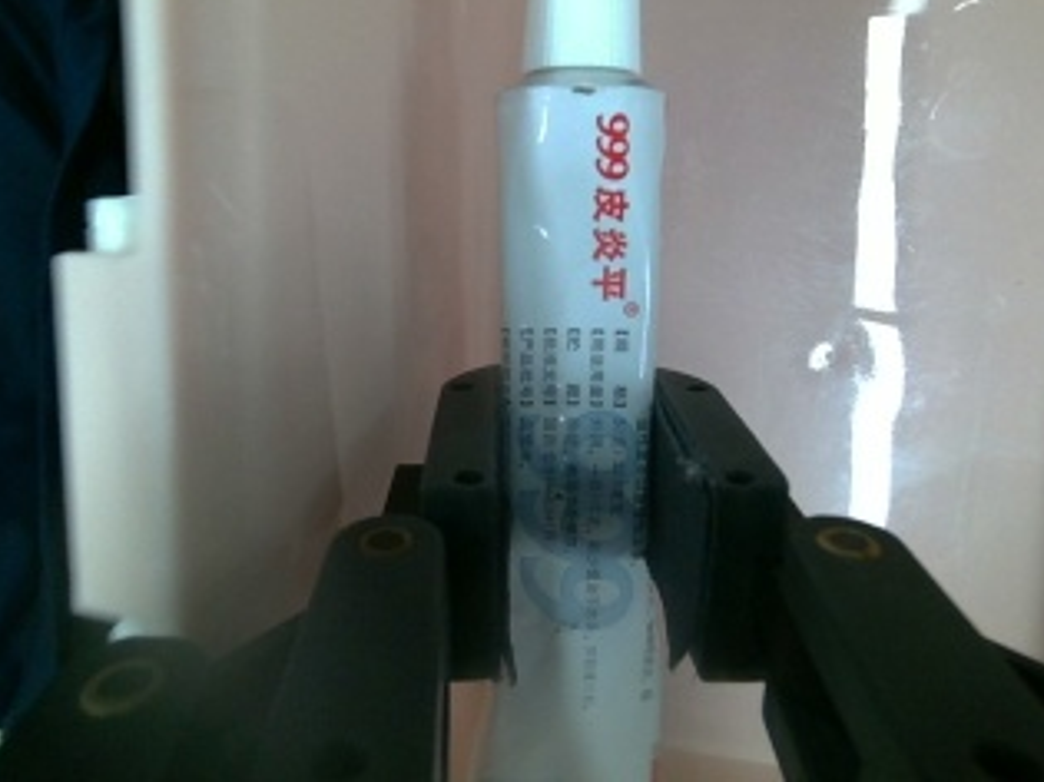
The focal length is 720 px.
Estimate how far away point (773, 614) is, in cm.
7.4
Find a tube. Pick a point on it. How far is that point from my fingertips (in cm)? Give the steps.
Where the fingertips would meet: pixel (566, 425), depth ≈ 11.2 cm
Tube: pixel (575, 717), depth ≈ 9.7 cm
Forward = object depth − fingertip depth = 9.7 − 11.2 = -1.5 cm
Right of the fingertips ≈ 0.0 cm
Down from the fingertips ≈ 3.9 cm
Distance = √(forward² + right² + down²) = √((-1.5)² + 0.0² + 3.9²) = 4.2 cm
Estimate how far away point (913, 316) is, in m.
0.16
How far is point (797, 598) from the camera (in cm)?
6.8
